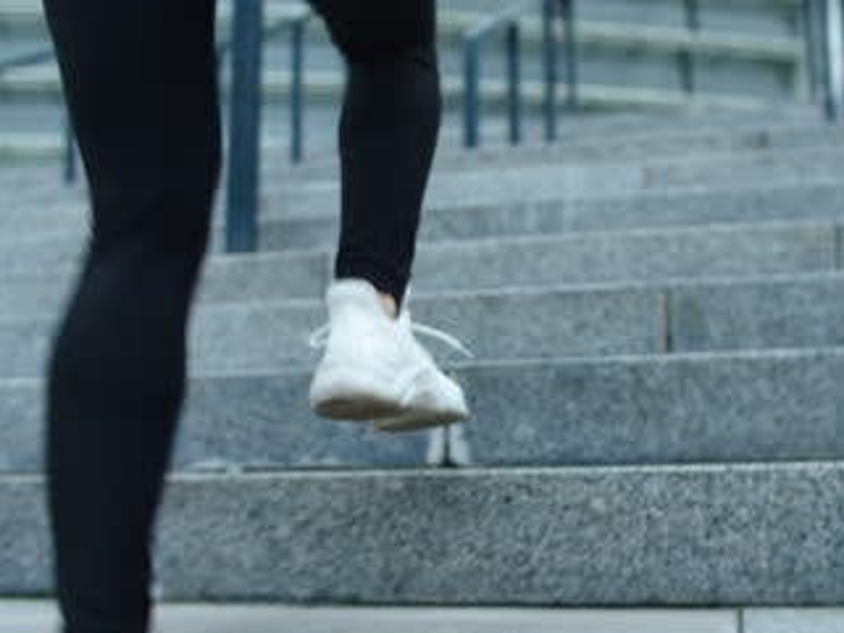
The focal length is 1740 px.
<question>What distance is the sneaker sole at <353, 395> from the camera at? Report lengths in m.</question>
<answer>Its depth is about 1.7 m.</answer>
